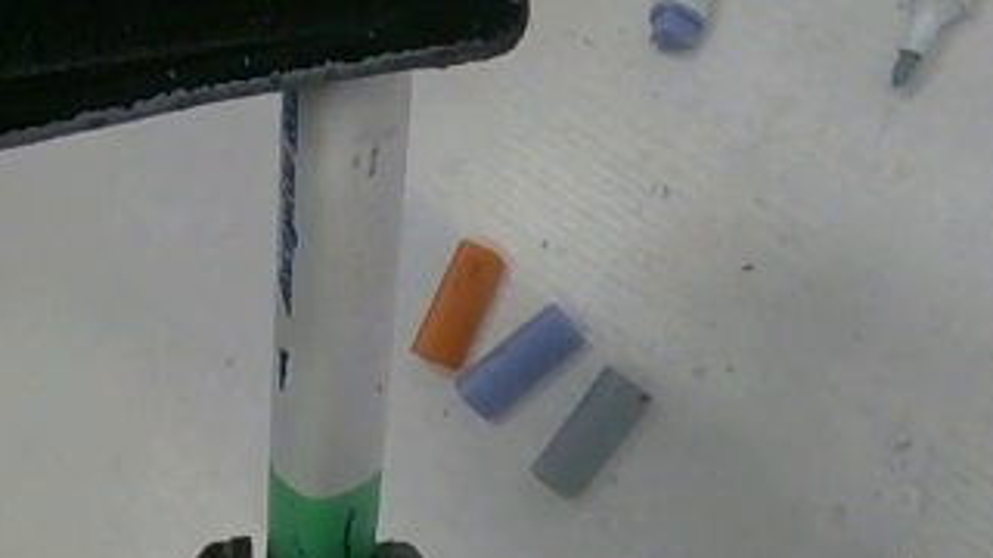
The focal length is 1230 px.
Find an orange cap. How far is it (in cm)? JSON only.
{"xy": [470, 283], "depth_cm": 29.6}
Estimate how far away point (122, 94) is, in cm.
9.8
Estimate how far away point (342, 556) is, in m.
0.136
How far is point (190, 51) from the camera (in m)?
0.100
